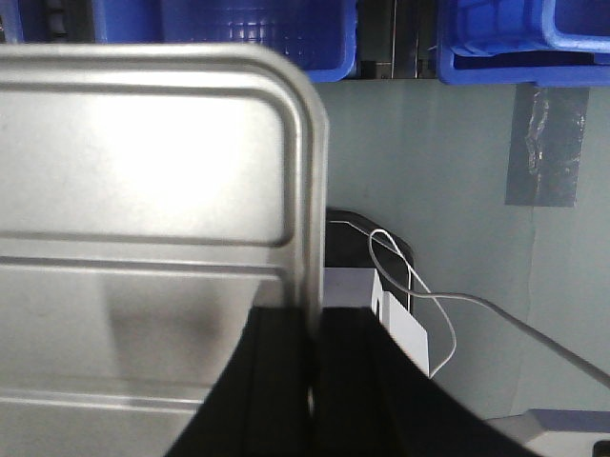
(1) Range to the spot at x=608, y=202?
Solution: around 80.7 centimetres
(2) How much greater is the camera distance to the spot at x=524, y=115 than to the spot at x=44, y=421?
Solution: around 80.0 centimetres
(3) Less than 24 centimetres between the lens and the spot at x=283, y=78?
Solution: yes
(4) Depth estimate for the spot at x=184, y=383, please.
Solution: around 14.3 centimetres
